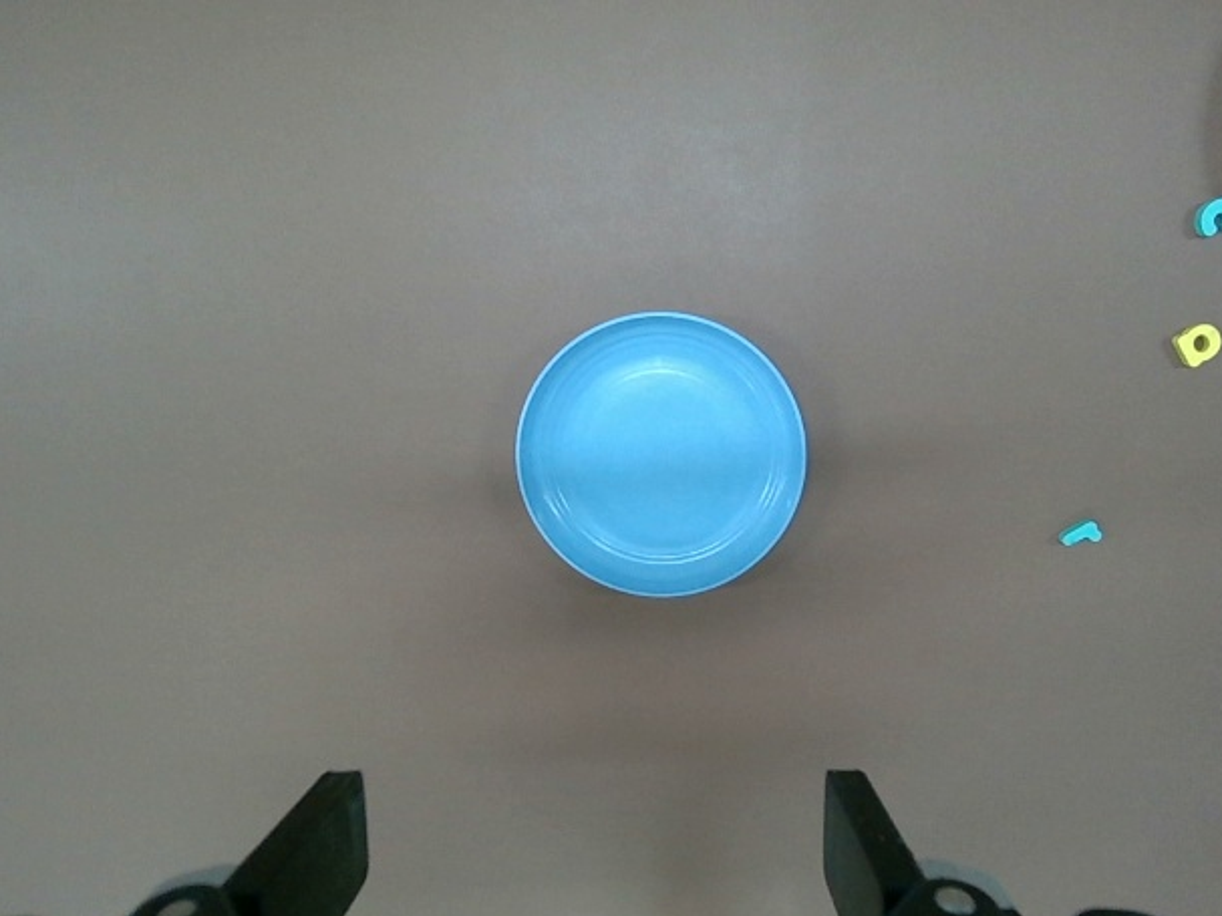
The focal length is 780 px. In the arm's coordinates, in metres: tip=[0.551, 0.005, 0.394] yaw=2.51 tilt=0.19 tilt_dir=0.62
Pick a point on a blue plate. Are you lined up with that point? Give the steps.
Blue plate: at (661, 443)
Where the gripper would land: (664, 433)
Gap right in the picture ≈ -0.002 m
Gap up in the picture ≈ -0.008 m
Picture right, in the arm's axes = (cos(yaw), sin(yaw)) = (cos(2.51), sin(2.51)) = (-0.807, 0.590)
Picture up, in the arm's axes = (-sin(yaw), cos(yaw)) = (-0.590, -0.807)
Move = gap right × picture right + gap up × picture up = -0.002 × (-0.807, 0.590) + (-0.008) × (-0.590, -0.807) = (0.006, 0.005) m
Target = tip + move = (0.551, 0.005) + (0.006, 0.005) = (0.557, 0.010) m
Length of the move = √(0.006² + 0.005²) = 0.008 m
Lined up (within 0.02 m)? 0.008 < 0.02, so yes
